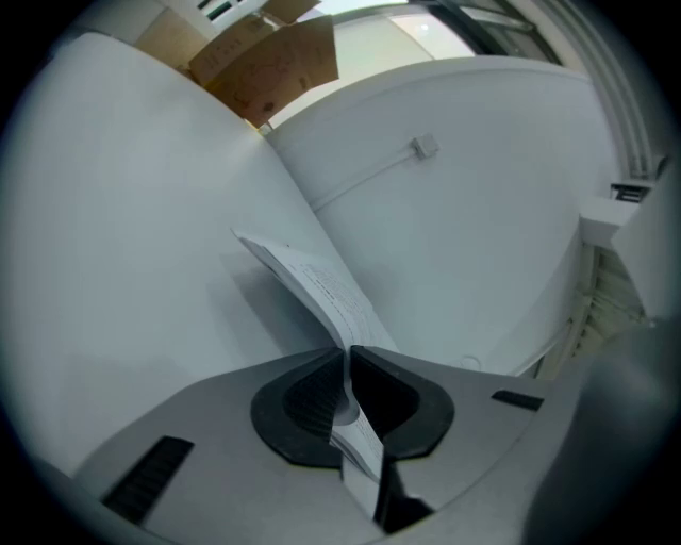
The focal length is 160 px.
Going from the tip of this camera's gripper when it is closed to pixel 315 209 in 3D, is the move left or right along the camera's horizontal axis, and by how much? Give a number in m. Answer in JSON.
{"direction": "left", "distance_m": 0.115}

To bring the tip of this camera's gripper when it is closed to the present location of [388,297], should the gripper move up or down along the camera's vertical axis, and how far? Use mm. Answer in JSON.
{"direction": "down", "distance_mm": 68}

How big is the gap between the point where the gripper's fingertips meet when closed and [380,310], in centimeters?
65.6

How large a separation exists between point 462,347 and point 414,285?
59.2cm

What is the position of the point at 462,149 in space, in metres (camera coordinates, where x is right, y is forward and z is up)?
(0.489, 0.474, 0.498)

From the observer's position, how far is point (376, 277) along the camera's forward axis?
2.226 feet

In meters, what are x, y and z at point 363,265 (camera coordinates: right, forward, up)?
(0.085, 0.665, 0.022)

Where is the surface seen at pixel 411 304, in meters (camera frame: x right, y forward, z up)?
(0.321, 0.714, -0.161)

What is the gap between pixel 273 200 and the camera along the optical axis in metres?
0.278

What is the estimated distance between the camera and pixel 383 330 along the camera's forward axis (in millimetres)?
576

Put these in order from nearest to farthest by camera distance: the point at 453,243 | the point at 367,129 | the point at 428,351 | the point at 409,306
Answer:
the point at 367,129 → the point at 453,243 → the point at 409,306 → the point at 428,351

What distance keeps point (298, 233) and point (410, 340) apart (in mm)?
792

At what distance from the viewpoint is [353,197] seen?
580mm

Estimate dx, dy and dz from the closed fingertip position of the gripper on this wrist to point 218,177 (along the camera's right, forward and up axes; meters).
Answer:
(-0.160, 0.041, 0.168)

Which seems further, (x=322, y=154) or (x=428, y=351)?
(x=428, y=351)

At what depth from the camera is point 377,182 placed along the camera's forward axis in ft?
1.825

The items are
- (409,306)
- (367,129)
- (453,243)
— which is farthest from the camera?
(409,306)

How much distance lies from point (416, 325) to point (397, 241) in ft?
1.459

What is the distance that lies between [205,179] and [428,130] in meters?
0.742

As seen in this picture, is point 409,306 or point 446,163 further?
point 409,306

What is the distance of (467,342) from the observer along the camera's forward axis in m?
0.786

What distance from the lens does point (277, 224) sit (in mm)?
247

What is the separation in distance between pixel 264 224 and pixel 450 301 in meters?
0.836

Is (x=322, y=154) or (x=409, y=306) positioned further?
(x=409, y=306)

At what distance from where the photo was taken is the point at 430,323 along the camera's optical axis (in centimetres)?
74.6

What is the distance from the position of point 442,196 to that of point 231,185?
68.7 centimetres

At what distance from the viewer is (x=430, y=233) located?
604mm
